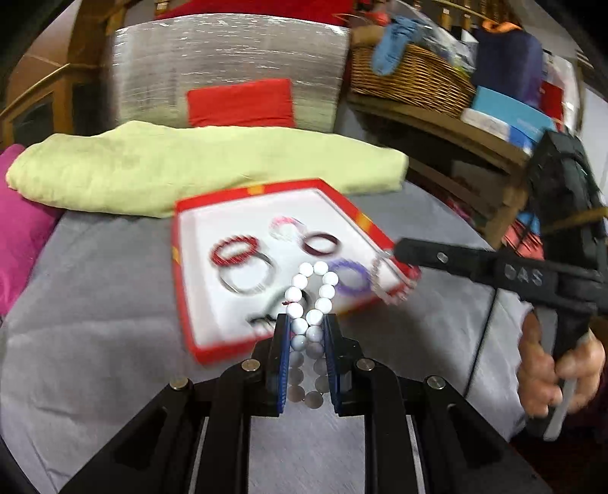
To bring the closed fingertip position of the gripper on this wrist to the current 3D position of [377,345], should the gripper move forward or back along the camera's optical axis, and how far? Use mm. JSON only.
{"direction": "forward", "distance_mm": 84}

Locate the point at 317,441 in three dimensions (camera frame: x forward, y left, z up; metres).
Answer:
(0.142, -0.011, -0.141)

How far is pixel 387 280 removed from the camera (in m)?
0.28

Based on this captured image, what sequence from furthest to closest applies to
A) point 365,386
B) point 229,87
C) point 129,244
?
1. point 229,87
2. point 129,244
3. point 365,386

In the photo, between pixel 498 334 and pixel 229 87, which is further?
pixel 229 87

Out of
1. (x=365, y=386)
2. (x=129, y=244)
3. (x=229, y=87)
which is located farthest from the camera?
(x=229, y=87)

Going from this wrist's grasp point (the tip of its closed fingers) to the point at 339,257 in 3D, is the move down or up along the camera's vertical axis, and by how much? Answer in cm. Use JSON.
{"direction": "up", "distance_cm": 3.9}

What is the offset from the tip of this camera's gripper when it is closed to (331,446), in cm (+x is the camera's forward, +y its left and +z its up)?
(0.8, -2.2, -11.0)

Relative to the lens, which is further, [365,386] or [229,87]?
[229,87]

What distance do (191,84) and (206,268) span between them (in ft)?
2.72

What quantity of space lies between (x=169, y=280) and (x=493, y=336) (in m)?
0.43

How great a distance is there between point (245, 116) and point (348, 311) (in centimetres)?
79.1

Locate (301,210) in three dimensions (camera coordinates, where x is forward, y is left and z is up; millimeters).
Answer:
(377, 4, 82)

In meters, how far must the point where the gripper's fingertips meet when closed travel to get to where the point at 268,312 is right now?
0.10

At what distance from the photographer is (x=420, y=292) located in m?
0.28

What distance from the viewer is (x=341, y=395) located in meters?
0.07

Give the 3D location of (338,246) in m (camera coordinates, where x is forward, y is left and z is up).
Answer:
(0.315, -0.047, 0.019)

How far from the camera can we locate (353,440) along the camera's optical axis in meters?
0.14

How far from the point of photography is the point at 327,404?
0.17 m

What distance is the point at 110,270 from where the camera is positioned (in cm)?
23.5

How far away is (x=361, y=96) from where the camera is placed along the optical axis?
2.445 feet

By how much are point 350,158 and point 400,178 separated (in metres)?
0.15

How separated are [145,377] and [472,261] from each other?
0.26 metres

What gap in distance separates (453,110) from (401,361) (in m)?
0.80

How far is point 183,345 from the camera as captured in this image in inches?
7.47

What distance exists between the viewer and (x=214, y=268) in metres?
0.26

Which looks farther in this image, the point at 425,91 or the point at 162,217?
the point at 425,91
